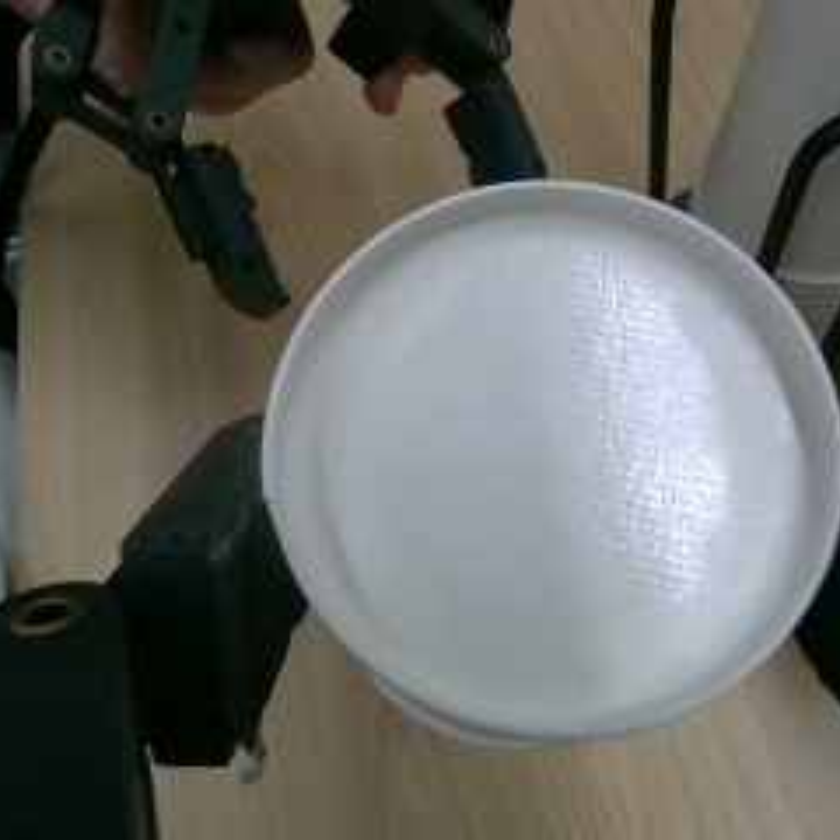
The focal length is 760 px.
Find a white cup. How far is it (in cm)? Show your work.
Position in the image: (554, 463)
Endpoints: (301, 586), (808, 332)
Span in the image = √((808 − 301)² + (586 − 332)²) = 567 px
True span ≈ 5.8 cm
Distance from the camera = focal length × true span / span in the image = 760 × 5.8 / 567 = 7.8 cm
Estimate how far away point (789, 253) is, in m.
0.230
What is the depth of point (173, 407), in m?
0.317
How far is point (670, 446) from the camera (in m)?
0.079
